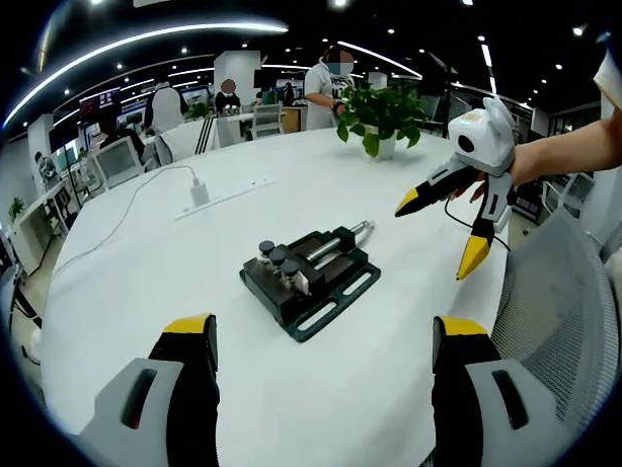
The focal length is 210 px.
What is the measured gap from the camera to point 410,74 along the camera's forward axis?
428.1 cm

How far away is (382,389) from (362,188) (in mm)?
460

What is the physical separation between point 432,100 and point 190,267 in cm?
230.8

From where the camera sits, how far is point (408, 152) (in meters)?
0.89

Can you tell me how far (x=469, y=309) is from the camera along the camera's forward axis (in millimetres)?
222

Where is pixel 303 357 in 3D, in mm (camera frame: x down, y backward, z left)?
(128, -197, 9)

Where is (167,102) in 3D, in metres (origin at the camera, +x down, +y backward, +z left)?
(-1.365, -1.579, 1.543)

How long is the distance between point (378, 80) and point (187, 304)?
21.303 ft

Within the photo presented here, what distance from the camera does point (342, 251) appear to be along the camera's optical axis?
0.972ft

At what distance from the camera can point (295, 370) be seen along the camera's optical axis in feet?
0.60

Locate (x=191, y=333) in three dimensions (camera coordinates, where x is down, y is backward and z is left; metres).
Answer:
(0.048, -0.083, 0.057)

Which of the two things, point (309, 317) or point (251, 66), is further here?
point (251, 66)

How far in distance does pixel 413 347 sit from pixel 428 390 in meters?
0.06

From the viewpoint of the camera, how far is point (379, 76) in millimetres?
4584

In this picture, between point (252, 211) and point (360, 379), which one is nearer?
point (360, 379)

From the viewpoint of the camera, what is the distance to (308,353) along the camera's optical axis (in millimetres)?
201

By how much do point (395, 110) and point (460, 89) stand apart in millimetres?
5926

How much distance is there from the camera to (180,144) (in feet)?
2.93

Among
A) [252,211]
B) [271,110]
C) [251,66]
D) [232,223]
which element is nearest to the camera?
[232,223]

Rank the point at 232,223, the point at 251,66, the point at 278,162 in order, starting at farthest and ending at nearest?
the point at 251,66, the point at 278,162, the point at 232,223

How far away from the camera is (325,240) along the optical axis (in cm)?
31.2

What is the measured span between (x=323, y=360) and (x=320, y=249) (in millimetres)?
138

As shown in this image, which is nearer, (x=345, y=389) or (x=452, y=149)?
(x=345, y=389)
